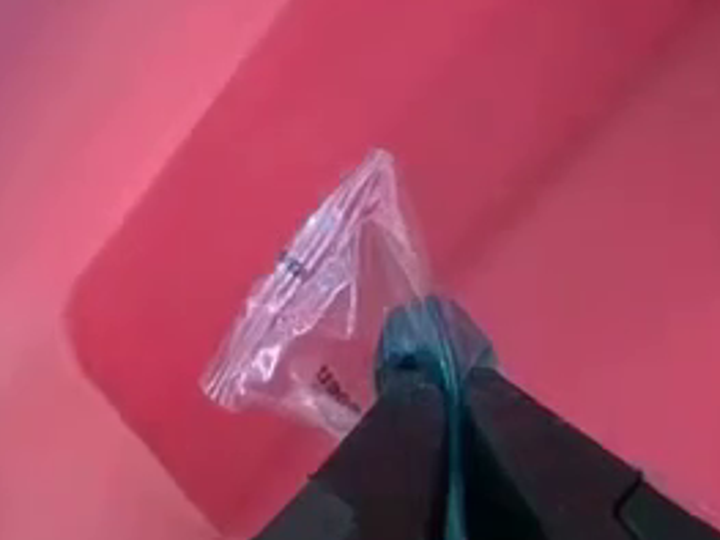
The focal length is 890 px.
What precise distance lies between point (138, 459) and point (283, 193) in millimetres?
74

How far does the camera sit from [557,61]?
0.170m

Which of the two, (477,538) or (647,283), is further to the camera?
(647,283)

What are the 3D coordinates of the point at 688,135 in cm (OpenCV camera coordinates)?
(6.1, -2.5, 16.3)

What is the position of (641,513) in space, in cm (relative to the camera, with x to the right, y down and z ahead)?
(2.2, 1.9, 6.9)

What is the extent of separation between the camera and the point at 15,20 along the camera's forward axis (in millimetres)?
210

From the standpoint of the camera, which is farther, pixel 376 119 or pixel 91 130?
pixel 91 130

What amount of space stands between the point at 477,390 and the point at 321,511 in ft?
0.106

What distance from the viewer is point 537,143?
0.174 metres

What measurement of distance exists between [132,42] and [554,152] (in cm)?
9.8

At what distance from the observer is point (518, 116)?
17.4 centimetres

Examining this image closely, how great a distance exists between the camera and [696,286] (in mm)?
165

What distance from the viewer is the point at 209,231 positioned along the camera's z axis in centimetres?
20.3

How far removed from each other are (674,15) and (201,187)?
0.350 ft

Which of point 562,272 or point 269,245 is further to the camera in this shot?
point 269,245

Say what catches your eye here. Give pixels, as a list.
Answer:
- clear-wrapped candy [324, 305]

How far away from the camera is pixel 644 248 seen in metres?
0.168

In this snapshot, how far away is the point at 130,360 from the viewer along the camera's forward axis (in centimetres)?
21.4
